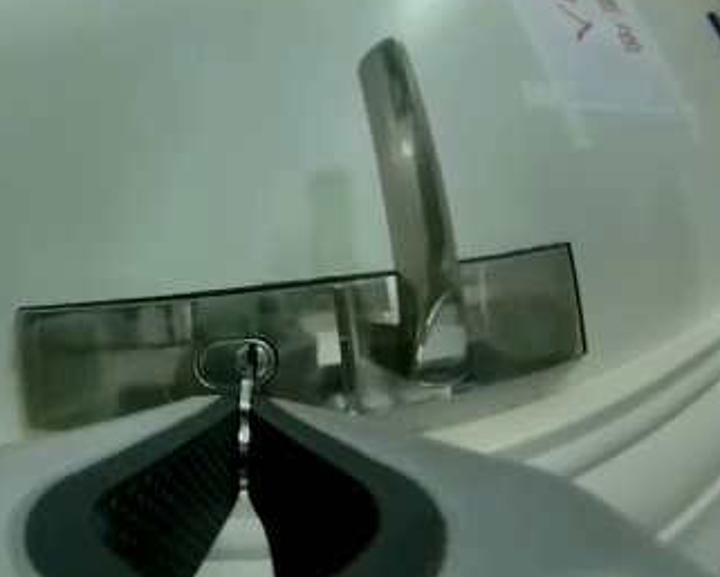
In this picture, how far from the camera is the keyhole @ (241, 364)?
about 5.9 inches
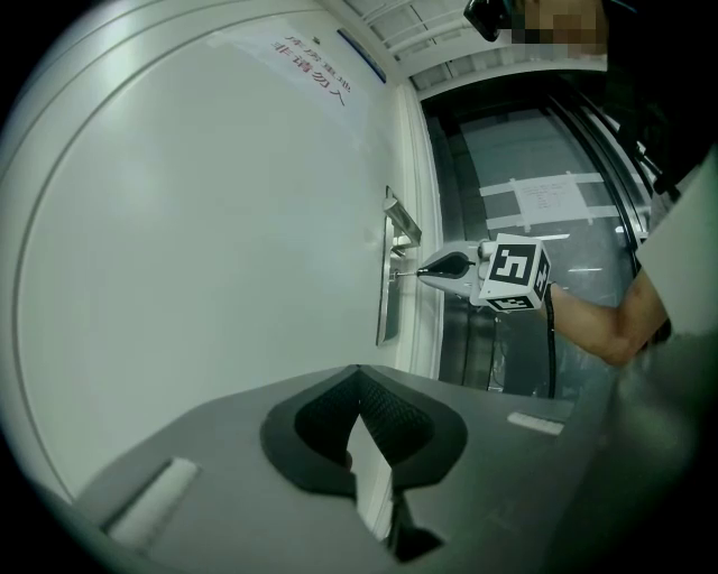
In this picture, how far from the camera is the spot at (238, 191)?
about 5.1 inches
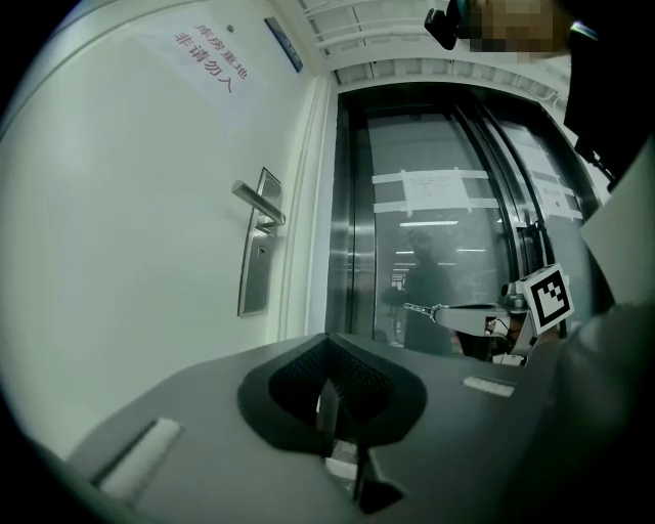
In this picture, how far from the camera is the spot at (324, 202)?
about 23.8 inches
